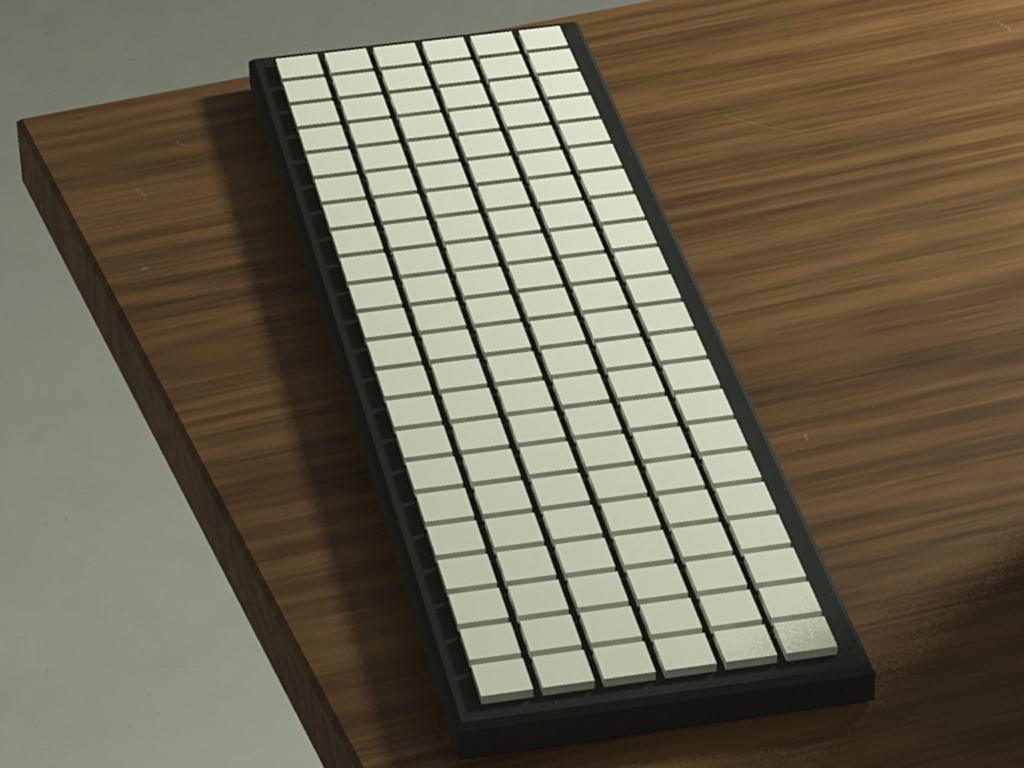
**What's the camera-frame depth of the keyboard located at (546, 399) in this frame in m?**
Roughly 1.41 meters.

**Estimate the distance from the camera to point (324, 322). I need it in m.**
I'd estimate 1.48 meters.

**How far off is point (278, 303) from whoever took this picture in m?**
Looks like 1.50 meters.

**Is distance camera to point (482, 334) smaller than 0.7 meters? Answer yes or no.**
No

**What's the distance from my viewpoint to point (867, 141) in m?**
Close to 1.59 meters.

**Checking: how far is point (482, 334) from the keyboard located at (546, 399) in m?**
Around 0.05 meters.

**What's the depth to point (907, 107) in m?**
It's about 1.61 meters away.

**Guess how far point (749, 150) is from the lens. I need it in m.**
1.59 meters or so.

